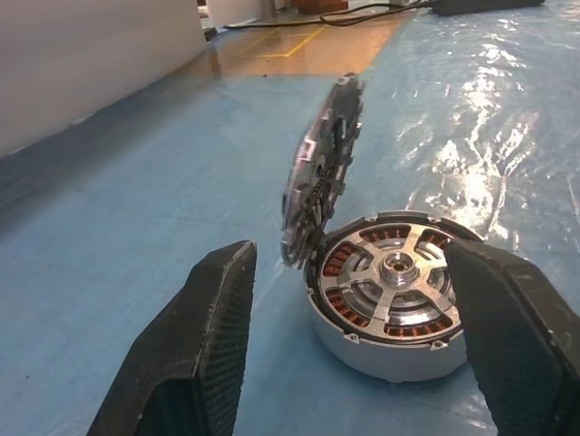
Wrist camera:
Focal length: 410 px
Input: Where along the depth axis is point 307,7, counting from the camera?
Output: ~96.3 cm.
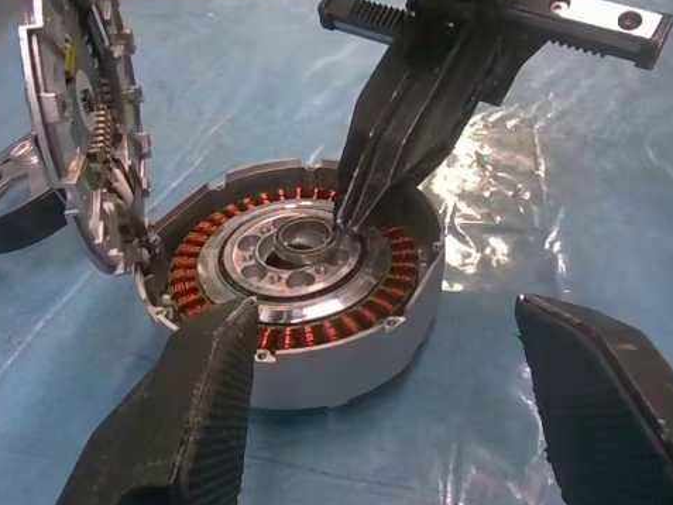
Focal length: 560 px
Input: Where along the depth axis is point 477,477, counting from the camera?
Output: ~14.1 cm.
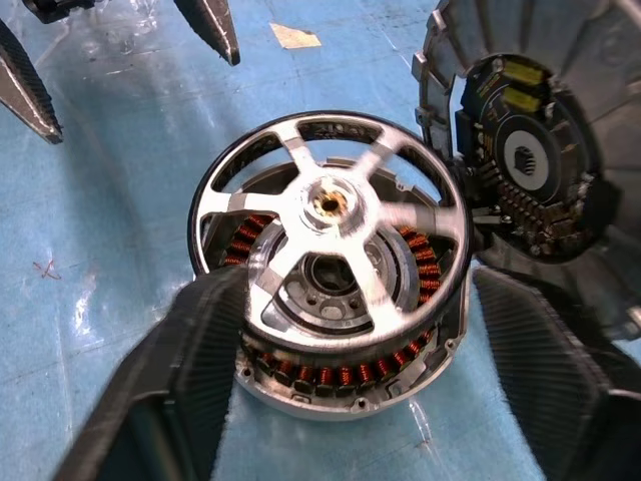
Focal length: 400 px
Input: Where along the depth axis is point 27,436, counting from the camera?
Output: ~12.6 cm.
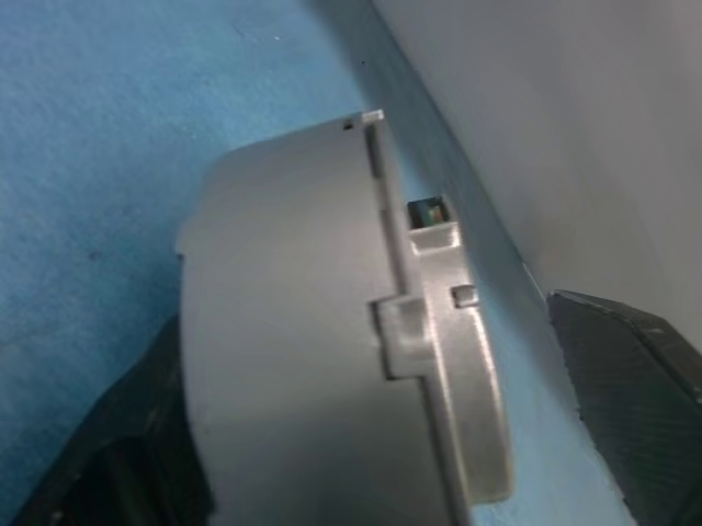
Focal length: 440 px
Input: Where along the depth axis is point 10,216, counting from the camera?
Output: ~9.0 cm.
